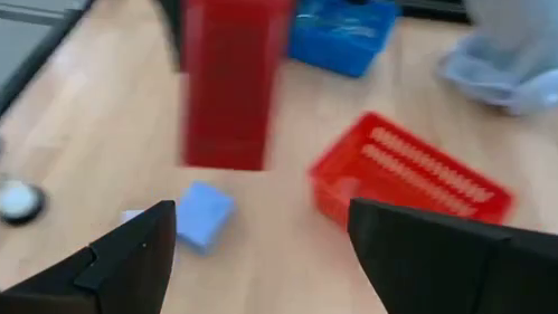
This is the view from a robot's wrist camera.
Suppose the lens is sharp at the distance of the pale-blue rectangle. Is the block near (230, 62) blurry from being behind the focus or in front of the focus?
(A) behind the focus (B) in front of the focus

(B) in front of the focus

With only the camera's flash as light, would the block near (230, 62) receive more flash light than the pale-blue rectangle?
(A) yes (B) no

(A) yes

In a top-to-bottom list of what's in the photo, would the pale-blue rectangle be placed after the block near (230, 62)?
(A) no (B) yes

(B) yes

